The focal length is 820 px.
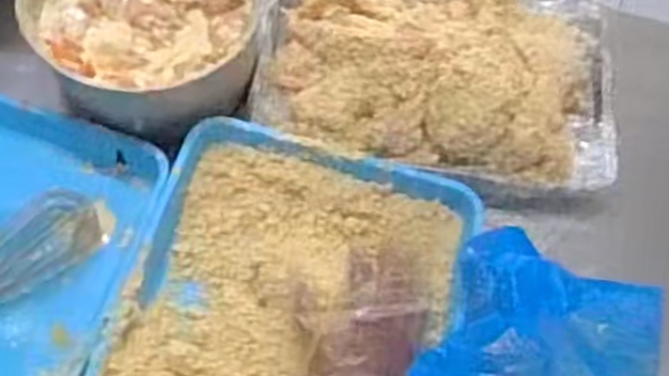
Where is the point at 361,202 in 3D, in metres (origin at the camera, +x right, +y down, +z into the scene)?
(0.027, 0.014, 0.807)

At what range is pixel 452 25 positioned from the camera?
2.816ft

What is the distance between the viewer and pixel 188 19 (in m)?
0.832

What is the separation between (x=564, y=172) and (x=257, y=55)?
0.339 metres

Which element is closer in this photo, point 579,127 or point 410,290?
point 410,290

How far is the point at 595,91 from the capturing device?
0.874 meters

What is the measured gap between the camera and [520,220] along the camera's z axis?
84.2 centimetres

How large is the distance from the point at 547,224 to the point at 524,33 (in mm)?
204

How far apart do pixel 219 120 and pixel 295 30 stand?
0.453 ft

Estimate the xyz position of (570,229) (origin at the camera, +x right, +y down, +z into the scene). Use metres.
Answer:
(0.244, 0.043, 0.848)

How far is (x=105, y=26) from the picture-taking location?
0.826 metres

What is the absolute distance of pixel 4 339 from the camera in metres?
0.747

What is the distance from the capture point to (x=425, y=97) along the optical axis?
79.9cm

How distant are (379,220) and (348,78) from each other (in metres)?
0.145

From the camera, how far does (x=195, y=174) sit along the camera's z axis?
80.0 centimetres

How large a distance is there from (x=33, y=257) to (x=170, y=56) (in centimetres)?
23.6

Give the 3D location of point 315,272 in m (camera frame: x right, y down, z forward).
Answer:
(-0.017, 0.078, 0.755)

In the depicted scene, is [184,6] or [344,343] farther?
[184,6]

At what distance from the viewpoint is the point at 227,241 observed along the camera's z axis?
0.790 m

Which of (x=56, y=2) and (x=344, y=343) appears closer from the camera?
(x=344, y=343)

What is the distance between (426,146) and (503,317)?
220mm
